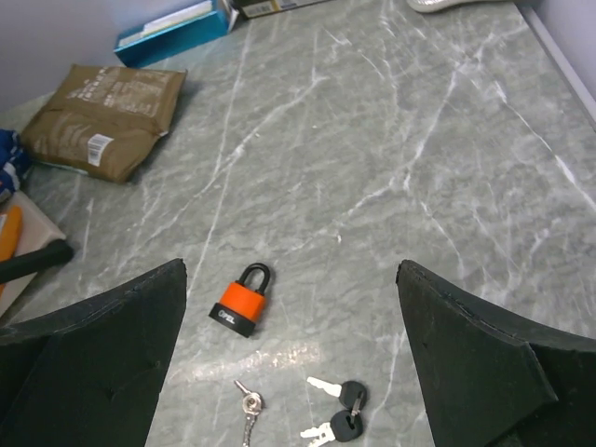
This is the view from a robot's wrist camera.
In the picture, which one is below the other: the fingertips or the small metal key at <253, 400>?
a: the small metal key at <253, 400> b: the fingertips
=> a
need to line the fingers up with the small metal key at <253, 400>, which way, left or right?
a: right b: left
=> b
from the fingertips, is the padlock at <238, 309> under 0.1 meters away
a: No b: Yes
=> a
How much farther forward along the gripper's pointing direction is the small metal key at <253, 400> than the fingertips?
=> 0.007 meters.
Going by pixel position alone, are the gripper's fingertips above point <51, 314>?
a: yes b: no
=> a
